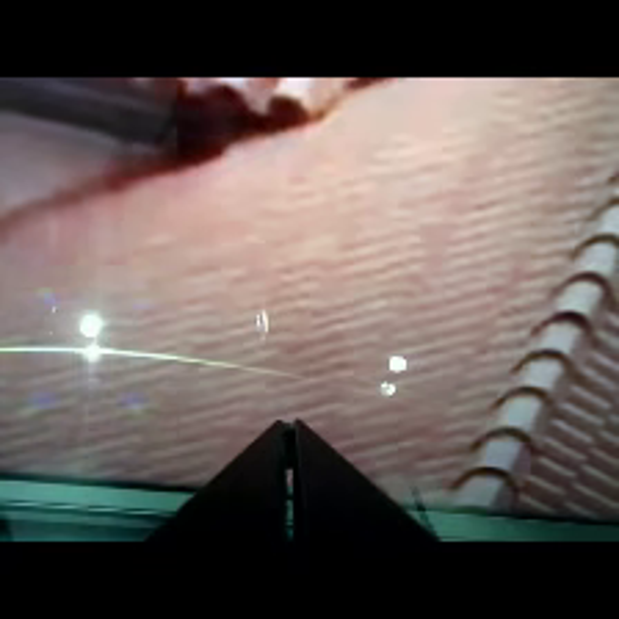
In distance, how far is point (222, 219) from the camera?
0.24 meters

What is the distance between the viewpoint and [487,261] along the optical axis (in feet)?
0.83

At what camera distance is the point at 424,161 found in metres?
0.24

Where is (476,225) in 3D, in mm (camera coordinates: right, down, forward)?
(81, -46, 248)

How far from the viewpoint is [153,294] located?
0.24m

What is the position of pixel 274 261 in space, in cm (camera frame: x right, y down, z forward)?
(0.2, -3.2, 24.5)

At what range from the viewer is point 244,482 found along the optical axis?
0.12 meters

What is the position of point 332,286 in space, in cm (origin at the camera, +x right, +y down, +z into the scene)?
(2.5, -2.3, 25.1)

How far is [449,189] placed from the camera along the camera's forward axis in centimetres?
24.2

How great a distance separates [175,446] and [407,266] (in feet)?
0.41

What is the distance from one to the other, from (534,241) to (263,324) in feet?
0.37

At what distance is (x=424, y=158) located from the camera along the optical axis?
9.30 inches

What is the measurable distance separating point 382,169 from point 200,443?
0.14 metres

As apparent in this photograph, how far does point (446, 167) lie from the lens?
0.24 m

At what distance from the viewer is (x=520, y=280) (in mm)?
258

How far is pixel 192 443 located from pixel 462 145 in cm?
16.3

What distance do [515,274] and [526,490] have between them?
0.11 meters

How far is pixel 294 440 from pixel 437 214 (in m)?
0.14
